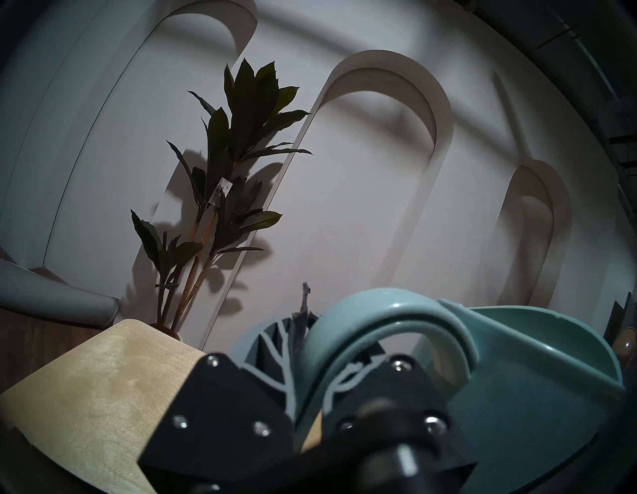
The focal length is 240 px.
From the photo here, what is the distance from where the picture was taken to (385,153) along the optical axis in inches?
59.46

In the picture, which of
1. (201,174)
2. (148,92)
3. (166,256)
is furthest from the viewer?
(148,92)

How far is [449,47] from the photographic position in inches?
52.21

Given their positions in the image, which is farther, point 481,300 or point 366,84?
point 481,300

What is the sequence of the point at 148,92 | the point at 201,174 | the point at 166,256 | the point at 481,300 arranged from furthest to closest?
the point at 481,300
the point at 148,92
the point at 201,174
the point at 166,256

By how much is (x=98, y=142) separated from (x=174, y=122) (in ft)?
1.756

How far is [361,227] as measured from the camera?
4.967 feet

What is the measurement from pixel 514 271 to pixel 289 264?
1.704m

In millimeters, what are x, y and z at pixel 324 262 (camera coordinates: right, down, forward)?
(61, 107, 1499)

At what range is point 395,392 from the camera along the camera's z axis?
0.224 feet

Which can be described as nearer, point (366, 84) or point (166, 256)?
point (166, 256)

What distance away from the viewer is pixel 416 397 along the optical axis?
6.6cm

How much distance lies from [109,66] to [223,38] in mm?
744

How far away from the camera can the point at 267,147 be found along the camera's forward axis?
1.110 meters

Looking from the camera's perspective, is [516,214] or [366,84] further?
[516,214]

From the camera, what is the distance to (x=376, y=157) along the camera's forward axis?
4.941 ft

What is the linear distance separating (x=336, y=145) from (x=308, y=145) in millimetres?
174

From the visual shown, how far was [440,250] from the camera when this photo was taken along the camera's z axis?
1.374 meters

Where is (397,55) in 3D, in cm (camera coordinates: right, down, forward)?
(50.6, -115.2, 130.6)

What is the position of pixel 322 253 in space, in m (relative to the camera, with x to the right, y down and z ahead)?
(0.052, 0.046, 1.496)

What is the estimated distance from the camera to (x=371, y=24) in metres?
1.264

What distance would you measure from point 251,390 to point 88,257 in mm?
1850

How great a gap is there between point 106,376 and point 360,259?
1418mm
